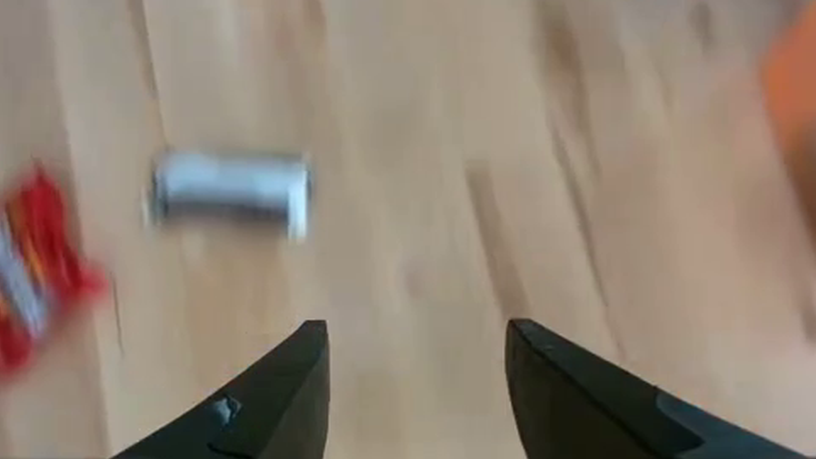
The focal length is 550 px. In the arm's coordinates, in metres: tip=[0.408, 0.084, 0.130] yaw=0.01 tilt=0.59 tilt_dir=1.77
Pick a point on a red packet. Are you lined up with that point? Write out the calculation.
Red packet: at (19, 276)
Spot straight below the gripper: (442, 365)
Offset right in the image ≈ -0.178 m
Offset up in the image ≈ 0.036 m
Image right, in the arm's axes = (cos(yaw), sin(yaw)) = (cos(0.01), sin(0.01)) = (1.000, 0.010)
Image up, in the arm's axes = (-sin(yaw), cos(yaw)) = (-0.010, 1.000)
Move = offset right · image right + offset up · image up = -0.178 · (1.000, 0.010) + 0.036 · (-0.010, 1.000) = (-0.178, 0.034) m
Goal = tip + move = (0.408, 0.084) + (-0.178, 0.034) = (0.230, 0.118) m
Distance to move = √((-0.178)² + 0.034²) = 0.181 m
Lined up (within 0.02 m)? 0.181 ≥ 0.02, so no
